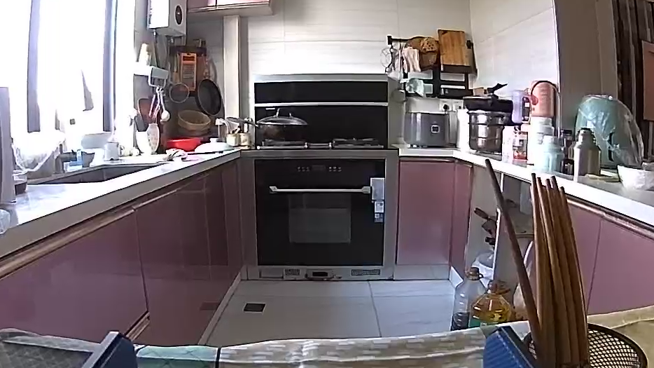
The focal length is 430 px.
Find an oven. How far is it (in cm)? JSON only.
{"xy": [320, 210], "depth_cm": 249.7}
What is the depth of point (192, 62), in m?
2.71
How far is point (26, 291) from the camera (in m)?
0.62
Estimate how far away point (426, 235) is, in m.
2.51
